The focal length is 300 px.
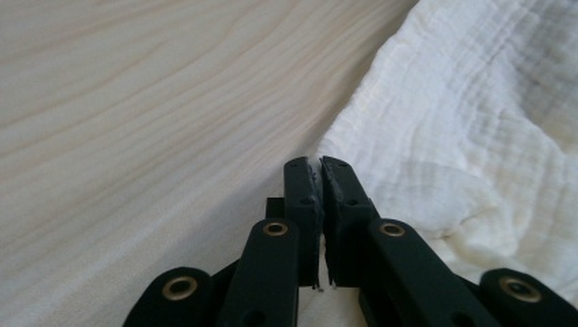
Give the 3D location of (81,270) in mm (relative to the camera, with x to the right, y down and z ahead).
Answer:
(-72, 37, 102)

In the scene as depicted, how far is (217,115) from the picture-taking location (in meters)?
0.148

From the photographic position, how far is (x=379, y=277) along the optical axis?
63 millimetres

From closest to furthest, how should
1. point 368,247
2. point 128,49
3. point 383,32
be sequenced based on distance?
point 368,247 → point 128,49 → point 383,32

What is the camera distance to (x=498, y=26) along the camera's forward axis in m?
0.198

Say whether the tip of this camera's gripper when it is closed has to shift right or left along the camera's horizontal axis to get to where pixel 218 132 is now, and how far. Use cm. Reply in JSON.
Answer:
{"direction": "left", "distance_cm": 4.3}

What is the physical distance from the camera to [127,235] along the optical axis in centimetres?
11.1

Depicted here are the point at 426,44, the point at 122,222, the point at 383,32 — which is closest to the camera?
the point at 122,222

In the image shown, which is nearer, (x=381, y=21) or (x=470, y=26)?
(x=470, y=26)

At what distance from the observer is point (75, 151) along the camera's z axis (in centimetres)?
12.3

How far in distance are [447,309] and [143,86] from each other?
154 mm

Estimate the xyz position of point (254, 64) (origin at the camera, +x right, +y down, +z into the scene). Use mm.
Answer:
(-20, -57, 172)

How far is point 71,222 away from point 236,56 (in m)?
0.117

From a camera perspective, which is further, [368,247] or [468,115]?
[468,115]

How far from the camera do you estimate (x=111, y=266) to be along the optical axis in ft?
0.342

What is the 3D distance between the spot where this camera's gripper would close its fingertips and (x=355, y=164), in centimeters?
2.2

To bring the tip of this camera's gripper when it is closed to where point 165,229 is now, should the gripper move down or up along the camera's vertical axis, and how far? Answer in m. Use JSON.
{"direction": "down", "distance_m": 0.018}

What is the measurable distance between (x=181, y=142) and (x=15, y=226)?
6.6 cm

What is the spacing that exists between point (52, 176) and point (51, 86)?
0.162 feet

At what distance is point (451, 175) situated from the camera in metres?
0.133

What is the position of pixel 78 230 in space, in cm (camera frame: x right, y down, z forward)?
(-7.8, 2.5, 10.8)

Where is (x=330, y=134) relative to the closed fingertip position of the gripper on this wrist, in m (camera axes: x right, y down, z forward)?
(0.009, -0.021, 0.018)

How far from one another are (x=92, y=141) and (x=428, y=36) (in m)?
0.196

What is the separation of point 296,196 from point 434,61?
0.491ft

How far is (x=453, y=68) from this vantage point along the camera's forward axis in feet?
0.608

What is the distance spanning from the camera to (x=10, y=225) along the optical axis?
0.105 meters

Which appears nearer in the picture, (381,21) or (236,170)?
(236,170)
